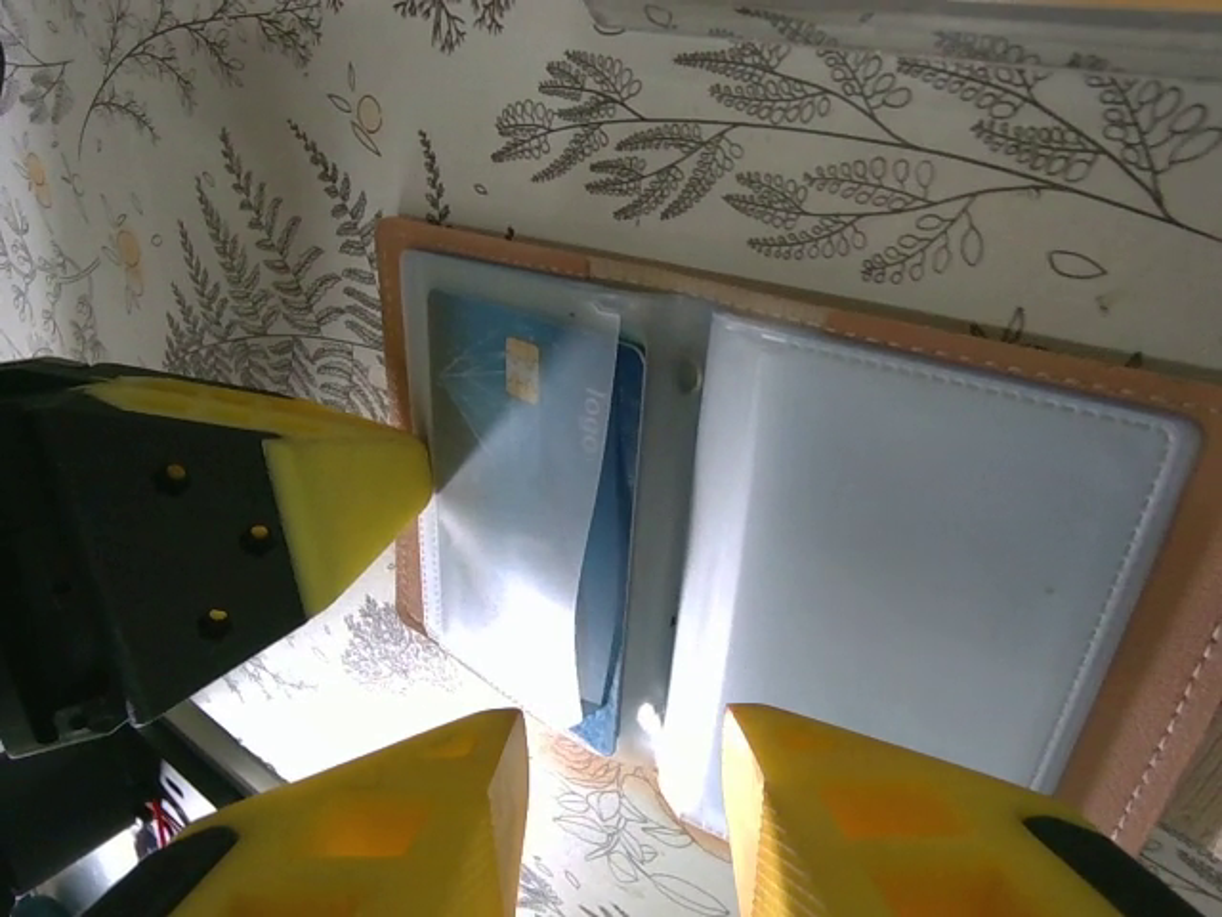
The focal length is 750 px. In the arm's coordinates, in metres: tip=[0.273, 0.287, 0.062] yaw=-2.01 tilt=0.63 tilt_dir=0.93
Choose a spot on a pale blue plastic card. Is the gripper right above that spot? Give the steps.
Pale blue plastic card: pixel (501, 411)
Spot straight below the gripper: (768, 601)
Error right in the image: about -0.058 m
Error up in the image: about 0.026 m
Image right, in the arm's axes = (cos(yaw), sin(yaw)) = (cos(-2.01), sin(-2.01)) = (-0.425, -0.905)
Image up, in the arm's axes = (-sin(yaw), cos(yaw)) = (0.905, -0.425)
Move = error right * image right + error up * image up = -0.058 * (-0.425, -0.905) + 0.026 * (0.905, -0.425) = (0.048, 0.041) m
New position = tip + move = (0.273, 0.287) + (0.048, 0.041) = (0.321, 0.328) m
Distance to move = sqrt(0.048^2 + 0.041^2) = 0.063 m
Lined up (within 0.02 m)? 0.063 >= 0.02, so no
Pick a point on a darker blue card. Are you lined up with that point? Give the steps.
Darker blue card: pixel (611, 501)
Spot straight below the gripper: (768, 601)
Error right in the image: about -0.032 m
Error up in the image: about 0.012 m
Image right, in the arm's axes = (cos(yaw), sin(yaw)) = (cos(-2.01), sin(-2.01)) = (-0.425, -0.905)
Image up, in the arm's axes = (-sin(yaw), cos(yaw)) = (0.905, -0.425)
Move = error right * image right + error up * image up = -0.032 * (-0.425, -0.905) + 0.012 * (0.905, -0.425) = (0.024, 0.024) m
New position = tip + move = (0.273, 0.287) + (0.024, 0.024) = (0.297, 0.311) m
Distance to move = sqrt(0.024^2 + 0.024^2) = 0.034 m
Lined up (within 0.02 m)? 0.034 >= 0.02, so no
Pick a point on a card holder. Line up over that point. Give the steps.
Card holder: pixel (936, 554)
Spot straight below the gripper: (768, 601)
Error right in the image: about 0.025 m
Error up in the image: about 0.014 m
Image right, in the arm's axes = (cos(yaw), sin(yaw)) = (cos(-2.01), sin(-2.01)) = (-0.425, -0.905)
Image up, in the arm's axes = (-sin(yaw), cos(yaw)) = (0.905, -0.425)
Move = error right * image right + error up * image up = 0.025 * (-0.425, -0.905) + 0.014 * (0.905, -0.425) = (0.002, -0.029) m
New position = tip + move = (0.273, 0.287) + (0.002, -0.029) = (0.275, 0.258) m
Distance to move = sqrt(0.002^2 + (-0.029)^2) = 0.029 m
Lined up already (within 0.02 m)? 0.029 >= 0.02, so no
